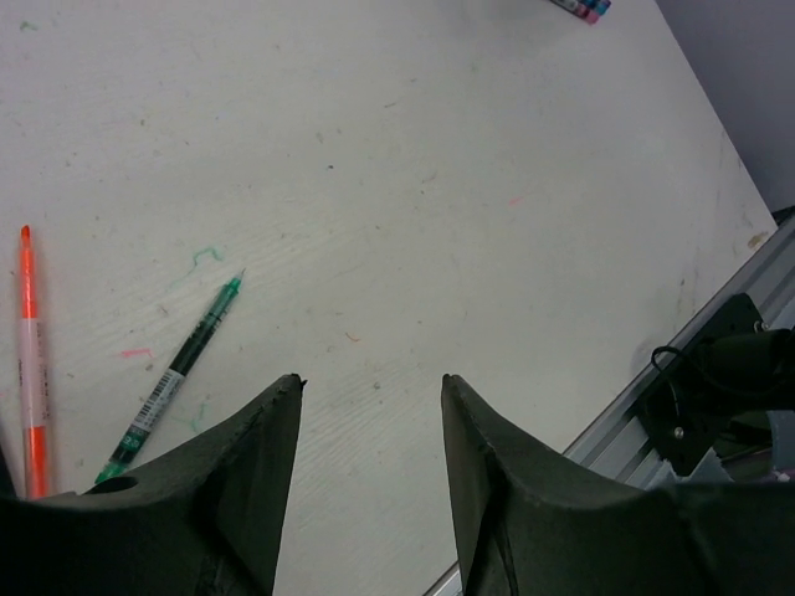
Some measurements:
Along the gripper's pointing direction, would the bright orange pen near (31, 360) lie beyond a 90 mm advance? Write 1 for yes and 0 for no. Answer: 0
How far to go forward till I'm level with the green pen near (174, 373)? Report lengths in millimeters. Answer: 55 mm.
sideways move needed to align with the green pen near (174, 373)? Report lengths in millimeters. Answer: Left by 108 mm.
